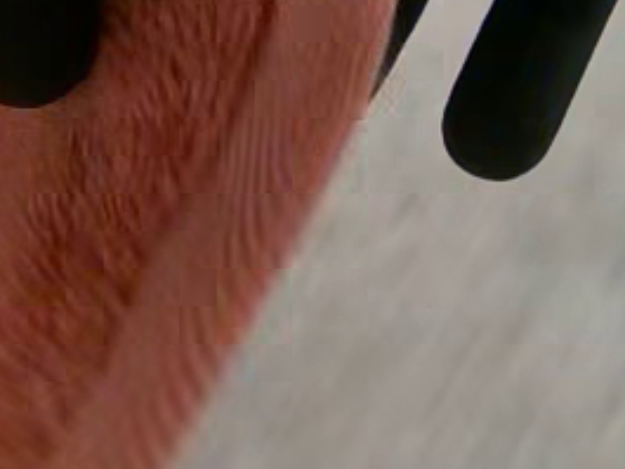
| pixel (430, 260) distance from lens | 0.540 m. |
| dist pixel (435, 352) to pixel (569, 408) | 0.076 m. |
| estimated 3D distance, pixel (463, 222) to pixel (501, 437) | 0.119 m. |
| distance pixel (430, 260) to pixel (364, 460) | 0.117 m. |
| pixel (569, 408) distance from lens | 0.524 m. |
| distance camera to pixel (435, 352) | 0.525 m. |
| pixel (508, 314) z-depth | 0.536 m. |
